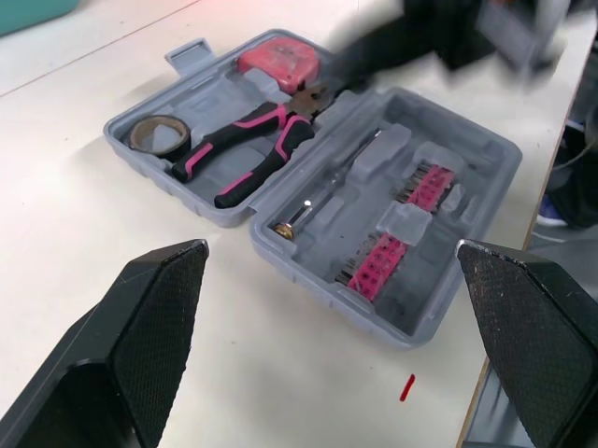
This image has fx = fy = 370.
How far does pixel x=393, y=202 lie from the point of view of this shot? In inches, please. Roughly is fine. Roughly 10 inches from the viewpoint.
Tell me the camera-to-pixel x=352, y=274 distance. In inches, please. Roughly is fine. Pixel x=352, y=274 sits about 8 inches away.
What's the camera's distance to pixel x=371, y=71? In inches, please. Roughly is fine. About 8 inches.
